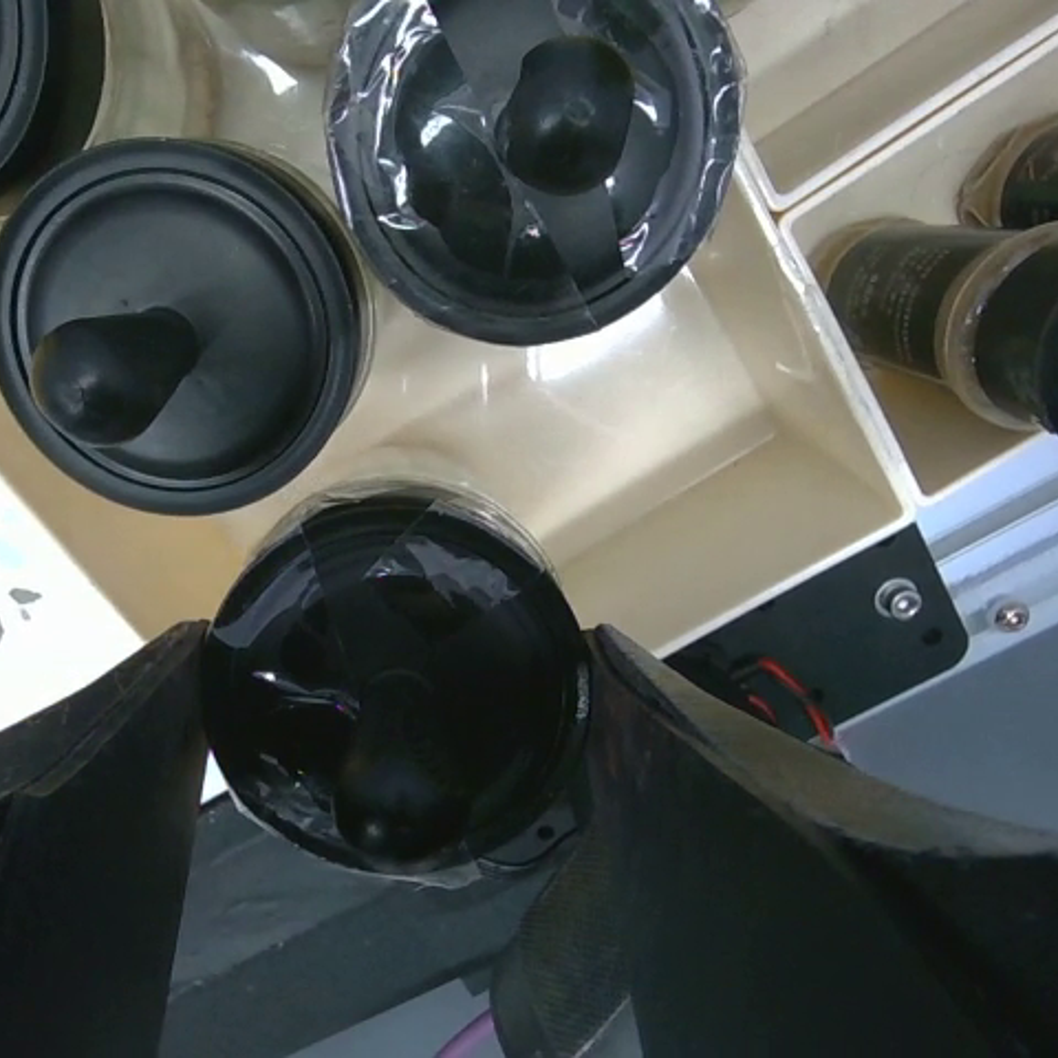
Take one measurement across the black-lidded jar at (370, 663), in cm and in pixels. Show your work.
Actual size ~ 5.7 cm
Edges: (231, 593), (572, 764)
Size in the image = sqrt((572 - 231)**2 + (764 - 593)**2) = 381 px
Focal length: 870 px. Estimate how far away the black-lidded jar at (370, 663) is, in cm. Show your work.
Distance = focal length * actual size / size in the image = 870 * 5.7 / 381 = 13.0 cm
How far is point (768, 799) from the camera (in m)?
0.08
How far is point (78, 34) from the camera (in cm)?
13.0
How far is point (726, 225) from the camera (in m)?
0.19
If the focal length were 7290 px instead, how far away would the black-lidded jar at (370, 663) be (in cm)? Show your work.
Distance = focal length * actual size / size in the image = 7290 * 5.7 / 381 = 109.1 cm
